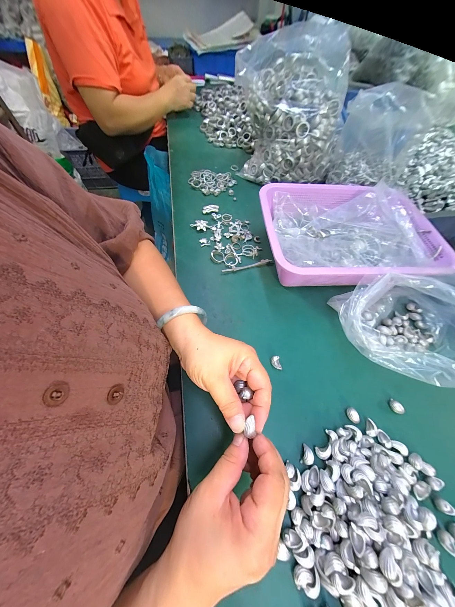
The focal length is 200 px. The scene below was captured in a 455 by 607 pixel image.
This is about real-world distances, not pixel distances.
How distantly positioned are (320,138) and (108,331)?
1.767ft

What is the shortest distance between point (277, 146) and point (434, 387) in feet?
1.759

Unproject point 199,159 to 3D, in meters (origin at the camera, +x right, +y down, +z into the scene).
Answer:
(-0.083, -0.429, 0.585)

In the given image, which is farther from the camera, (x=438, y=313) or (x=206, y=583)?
(x=438, y=313)

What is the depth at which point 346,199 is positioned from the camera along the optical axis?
1.336ft

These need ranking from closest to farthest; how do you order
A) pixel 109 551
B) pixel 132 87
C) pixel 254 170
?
pixel 109 551, pixel 254 170, pixel 132 87

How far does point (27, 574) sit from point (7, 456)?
2.11 inches

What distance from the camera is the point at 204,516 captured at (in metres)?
0.146

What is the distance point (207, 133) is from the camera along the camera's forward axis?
62.2 centimetres

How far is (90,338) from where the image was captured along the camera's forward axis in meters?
0.145

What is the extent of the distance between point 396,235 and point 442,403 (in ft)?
0.873

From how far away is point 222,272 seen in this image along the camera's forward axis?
0.365 metres

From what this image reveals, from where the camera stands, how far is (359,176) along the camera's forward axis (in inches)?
17.33

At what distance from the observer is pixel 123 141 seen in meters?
0.672

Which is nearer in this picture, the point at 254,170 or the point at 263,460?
the point at 263,460

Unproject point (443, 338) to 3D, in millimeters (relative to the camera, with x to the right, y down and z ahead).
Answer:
(347, 56, 316)

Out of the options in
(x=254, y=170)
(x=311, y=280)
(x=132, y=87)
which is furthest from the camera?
(x=132, y=87)

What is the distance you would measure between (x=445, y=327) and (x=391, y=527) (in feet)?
0.989

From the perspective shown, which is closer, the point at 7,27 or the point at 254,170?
the point at 254,170

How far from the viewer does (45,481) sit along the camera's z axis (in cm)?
11.0

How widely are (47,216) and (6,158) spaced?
0.043m

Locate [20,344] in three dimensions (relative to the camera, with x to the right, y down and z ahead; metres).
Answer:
(-0.124, 0.025, 0.118)

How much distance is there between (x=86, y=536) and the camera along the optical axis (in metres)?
0.113
